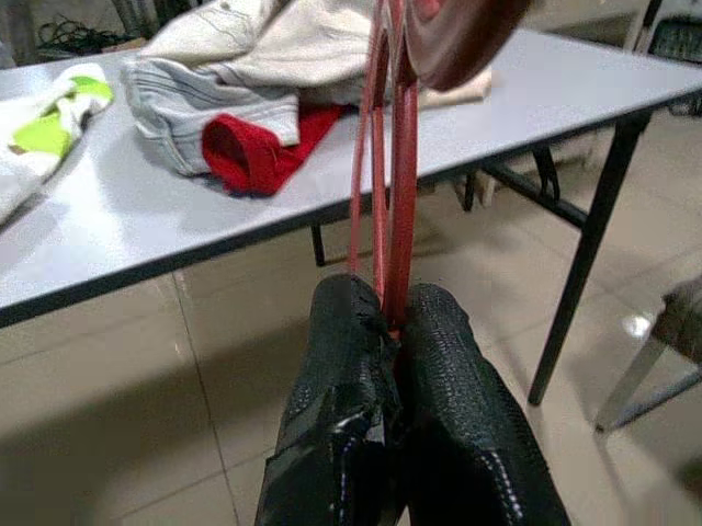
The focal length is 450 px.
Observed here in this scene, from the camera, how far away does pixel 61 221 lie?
0.356 metres

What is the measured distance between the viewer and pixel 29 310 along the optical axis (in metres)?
0.288

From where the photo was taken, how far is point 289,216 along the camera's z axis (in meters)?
0.346

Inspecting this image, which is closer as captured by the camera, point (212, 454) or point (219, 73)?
point (219, 73)

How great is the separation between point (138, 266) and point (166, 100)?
0.150m

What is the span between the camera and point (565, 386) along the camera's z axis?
3.271 feet

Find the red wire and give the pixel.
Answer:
[395,164]

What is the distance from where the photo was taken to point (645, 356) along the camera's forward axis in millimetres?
752

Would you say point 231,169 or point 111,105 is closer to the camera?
point 231,169

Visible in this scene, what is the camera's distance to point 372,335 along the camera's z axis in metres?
0.072

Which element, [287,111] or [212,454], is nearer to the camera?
[287,111]

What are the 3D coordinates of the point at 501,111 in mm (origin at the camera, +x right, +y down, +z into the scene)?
(166, -164, 478)

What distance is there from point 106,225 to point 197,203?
0.072 metres

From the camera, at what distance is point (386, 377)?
0.066m

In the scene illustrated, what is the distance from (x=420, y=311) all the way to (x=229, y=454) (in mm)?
970

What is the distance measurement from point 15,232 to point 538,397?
0.979 m

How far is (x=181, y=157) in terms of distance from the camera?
380mm

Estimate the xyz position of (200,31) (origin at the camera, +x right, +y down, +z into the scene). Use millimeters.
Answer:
(-160, -247, 468)
